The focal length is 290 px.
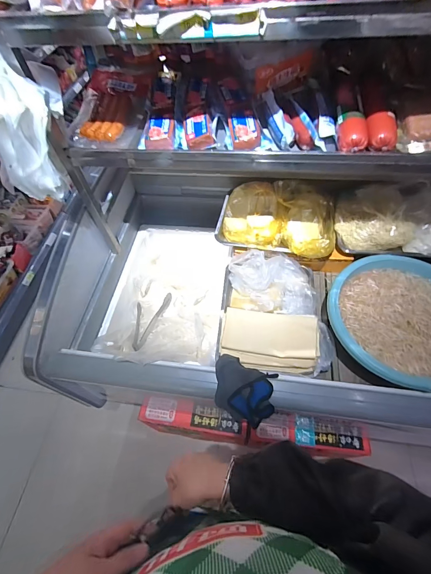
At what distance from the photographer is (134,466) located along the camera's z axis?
128.0cm

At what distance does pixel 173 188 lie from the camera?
1206mm

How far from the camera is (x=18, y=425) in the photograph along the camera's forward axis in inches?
64.63

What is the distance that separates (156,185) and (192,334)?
648 millimetres

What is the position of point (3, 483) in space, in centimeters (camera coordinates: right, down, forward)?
(-113.0, 104.9, 155.3)

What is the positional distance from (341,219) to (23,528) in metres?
1.75

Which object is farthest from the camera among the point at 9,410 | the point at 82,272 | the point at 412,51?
the point at 9,410

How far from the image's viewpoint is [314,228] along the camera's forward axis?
36.95 inches

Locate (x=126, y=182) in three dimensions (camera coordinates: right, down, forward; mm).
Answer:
(-330, -388, 1085)

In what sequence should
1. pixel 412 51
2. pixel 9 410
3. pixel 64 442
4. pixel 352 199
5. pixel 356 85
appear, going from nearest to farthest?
pixel 412 51 < pixel 356 85 < pixel 352 199 < pixel 64 442 < pixel 9 410

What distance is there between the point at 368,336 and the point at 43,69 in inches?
38.57

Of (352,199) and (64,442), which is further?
(64,442)

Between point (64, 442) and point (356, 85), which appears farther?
point (64, 442)

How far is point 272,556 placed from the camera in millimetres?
221

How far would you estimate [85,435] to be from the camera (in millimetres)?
1361

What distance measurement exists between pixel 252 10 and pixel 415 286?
77.2cm

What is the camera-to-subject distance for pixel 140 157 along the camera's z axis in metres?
0.70

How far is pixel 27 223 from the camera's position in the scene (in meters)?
1.80

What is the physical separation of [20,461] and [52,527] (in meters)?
0.58

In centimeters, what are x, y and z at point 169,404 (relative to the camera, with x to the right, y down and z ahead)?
(-16.9, 42.8, 106.0)

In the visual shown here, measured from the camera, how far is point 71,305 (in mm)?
858

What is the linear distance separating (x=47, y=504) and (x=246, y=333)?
1230 millimetres

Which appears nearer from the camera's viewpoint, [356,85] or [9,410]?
[356,85]
